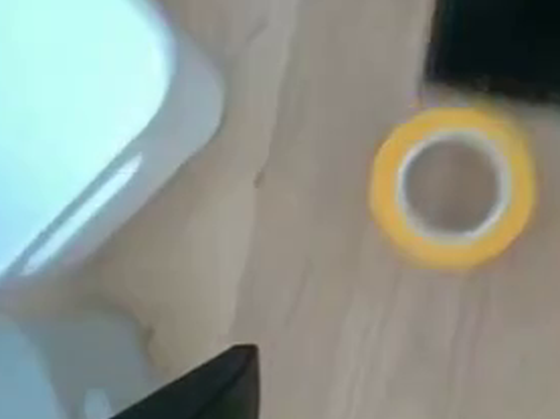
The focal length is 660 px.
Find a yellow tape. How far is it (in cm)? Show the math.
Pixel: (451, 252)
Edge pixels: (370, 188), (534, 188)
Span in pixels = 534 - 370 = 164 px
Physical span ≈ 6.1 cm
Depth = focal length × physical span / span in pixels = 660 × 6.1 / 164 = 24.5 cm
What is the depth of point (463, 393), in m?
0.278
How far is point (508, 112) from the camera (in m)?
0.266
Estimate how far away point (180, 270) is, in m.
0.285
